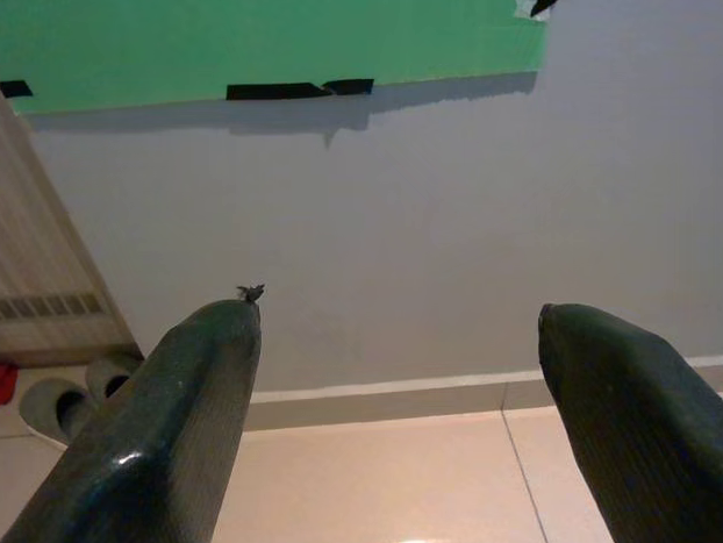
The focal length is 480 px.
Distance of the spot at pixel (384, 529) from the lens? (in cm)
78.2 cm
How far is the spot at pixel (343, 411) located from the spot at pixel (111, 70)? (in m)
0.653 m
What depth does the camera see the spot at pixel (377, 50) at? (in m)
0.500 m
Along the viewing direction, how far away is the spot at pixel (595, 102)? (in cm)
56.3 cm
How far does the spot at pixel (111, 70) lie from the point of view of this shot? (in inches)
19.5 in
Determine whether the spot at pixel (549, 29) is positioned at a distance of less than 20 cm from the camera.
No
